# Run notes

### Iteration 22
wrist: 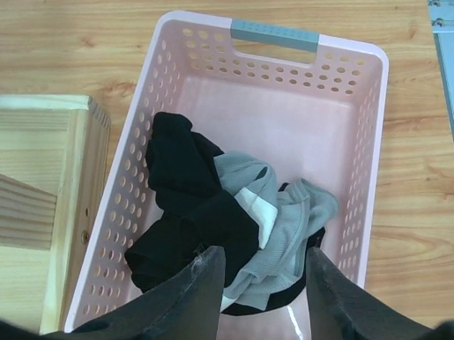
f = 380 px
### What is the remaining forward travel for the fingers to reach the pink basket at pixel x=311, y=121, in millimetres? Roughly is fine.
Approximately 251 millimetres.


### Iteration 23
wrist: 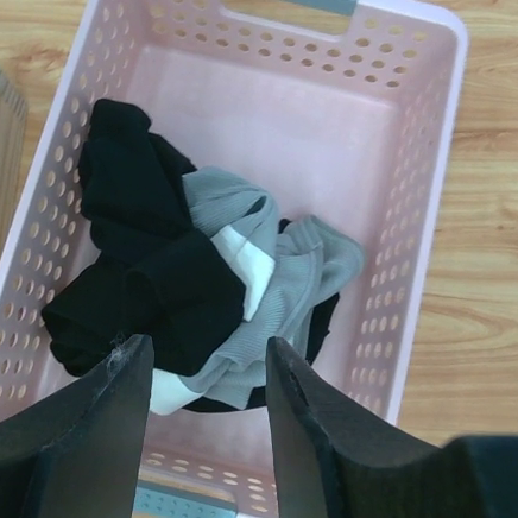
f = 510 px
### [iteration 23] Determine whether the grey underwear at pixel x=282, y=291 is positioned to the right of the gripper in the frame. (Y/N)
Y.

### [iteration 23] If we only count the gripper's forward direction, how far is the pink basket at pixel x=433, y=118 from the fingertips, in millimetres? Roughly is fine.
Approximately 178 millimetres.

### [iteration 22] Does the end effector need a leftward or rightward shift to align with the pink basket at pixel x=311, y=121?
Right.

